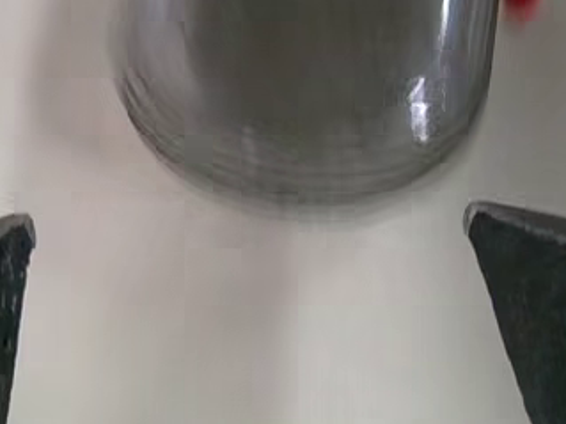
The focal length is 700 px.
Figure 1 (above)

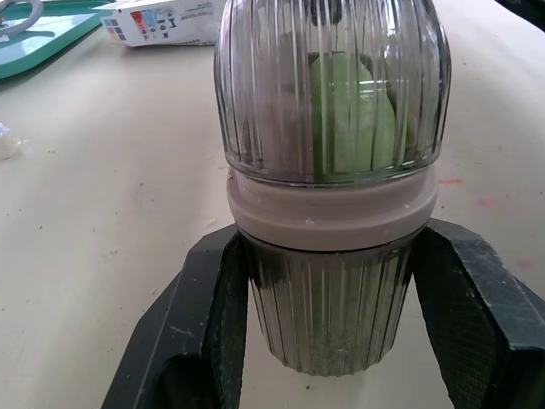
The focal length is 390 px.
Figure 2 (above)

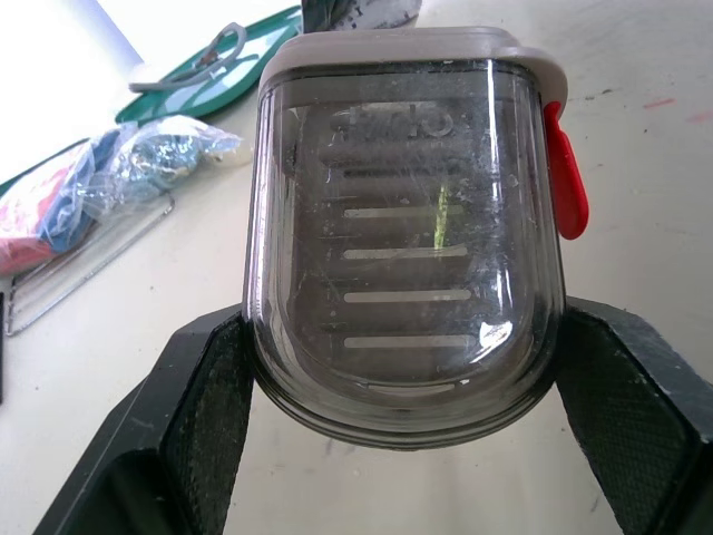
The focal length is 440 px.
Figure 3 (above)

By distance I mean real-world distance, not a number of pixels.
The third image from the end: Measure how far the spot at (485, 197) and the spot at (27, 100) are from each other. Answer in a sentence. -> The vector from the spot at (485, 197) to the spot at (27, 100) has a length of 3.7 inches.
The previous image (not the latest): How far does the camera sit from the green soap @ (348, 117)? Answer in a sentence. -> The range from the camera to the green soap @ (348, 117) is 2.5 inches.
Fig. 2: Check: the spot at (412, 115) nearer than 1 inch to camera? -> no
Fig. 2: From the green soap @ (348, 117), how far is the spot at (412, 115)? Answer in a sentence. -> A string stretched from the green soap @ (348, 117) to the spot at (412, 115) would measure 0.5 inches.
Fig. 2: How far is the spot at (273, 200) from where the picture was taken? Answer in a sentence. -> The scene depth at the spot at (273, 200) is 2.8 inches.
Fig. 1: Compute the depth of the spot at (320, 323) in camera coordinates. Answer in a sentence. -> The spot at (320, 323) sits 5.3 inches from the camera.
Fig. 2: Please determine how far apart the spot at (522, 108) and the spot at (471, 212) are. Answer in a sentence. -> The 3D distance between the spot at (522, 108) and the spot at (471, 212) comes to 4.2 inches.
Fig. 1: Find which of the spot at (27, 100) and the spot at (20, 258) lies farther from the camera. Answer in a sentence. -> Measured from the camera, the farther of the spot at (27, 100) and the spot at (20, 258) is the spot at (27, 100).
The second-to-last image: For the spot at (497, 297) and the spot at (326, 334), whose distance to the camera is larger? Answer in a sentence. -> Between the spot at (497, 297) and the spot at (326, 334), the greater distance from the camera belongs to the spot at (326, 334).
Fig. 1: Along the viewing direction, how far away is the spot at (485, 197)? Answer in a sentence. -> Judging by eye, the spot at (485, 197) is 5.1 inches from the camera.
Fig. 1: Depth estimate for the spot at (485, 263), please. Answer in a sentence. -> The spot at (485, 263) appears at a camera distance of 4.1 inches.
